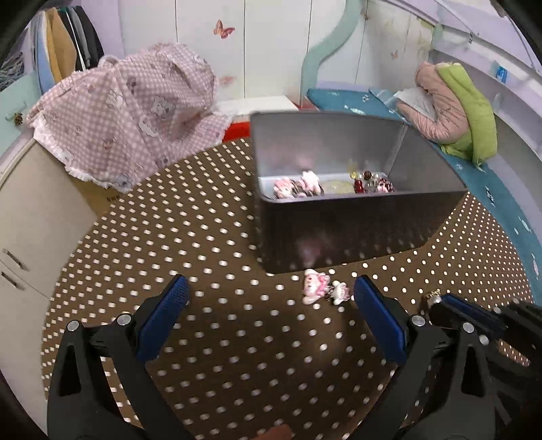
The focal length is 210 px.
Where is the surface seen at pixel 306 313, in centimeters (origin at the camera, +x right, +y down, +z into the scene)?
(2.1, 5.8, 11.6)

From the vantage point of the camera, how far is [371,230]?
0.11 m

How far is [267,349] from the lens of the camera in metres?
0.10

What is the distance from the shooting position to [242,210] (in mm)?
167

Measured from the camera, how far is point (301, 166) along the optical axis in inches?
7.13

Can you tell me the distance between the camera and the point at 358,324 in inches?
4.29

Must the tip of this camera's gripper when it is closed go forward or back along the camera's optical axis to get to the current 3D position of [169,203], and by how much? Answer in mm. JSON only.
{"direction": "forward", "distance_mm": 41}

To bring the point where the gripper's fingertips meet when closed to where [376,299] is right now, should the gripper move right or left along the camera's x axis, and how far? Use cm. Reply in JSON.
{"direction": "right", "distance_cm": 5.0}

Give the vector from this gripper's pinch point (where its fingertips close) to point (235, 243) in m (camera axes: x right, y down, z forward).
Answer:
(-0.025, -0.016, 0.017)

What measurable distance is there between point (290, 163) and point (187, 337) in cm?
15.6

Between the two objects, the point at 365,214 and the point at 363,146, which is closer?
the point at 365,214

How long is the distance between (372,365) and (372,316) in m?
0.04

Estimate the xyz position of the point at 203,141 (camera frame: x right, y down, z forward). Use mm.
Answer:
(-342, -382, 954)

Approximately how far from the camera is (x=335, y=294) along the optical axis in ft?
0.38

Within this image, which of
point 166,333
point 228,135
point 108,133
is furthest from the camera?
point 228,135

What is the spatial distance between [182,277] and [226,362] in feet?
0.18

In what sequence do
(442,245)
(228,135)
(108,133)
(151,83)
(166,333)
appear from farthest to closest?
(228,135)
(151,83)
(108,133)
(442,245)
(166,333)

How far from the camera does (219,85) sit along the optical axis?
1.08 meters

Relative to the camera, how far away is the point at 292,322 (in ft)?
0.37

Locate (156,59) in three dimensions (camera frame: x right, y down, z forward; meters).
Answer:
(-0.448, -0.621, 0.537)

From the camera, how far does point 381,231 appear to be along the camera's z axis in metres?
0.11

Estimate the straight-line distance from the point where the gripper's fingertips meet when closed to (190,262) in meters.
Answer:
0.06

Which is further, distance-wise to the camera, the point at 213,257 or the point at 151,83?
the point at 151,83

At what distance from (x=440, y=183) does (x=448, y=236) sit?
2.83 inches

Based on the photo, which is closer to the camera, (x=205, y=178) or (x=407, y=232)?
(x=407, y=232)

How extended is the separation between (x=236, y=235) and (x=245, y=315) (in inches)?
2.35

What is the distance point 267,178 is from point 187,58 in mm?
957
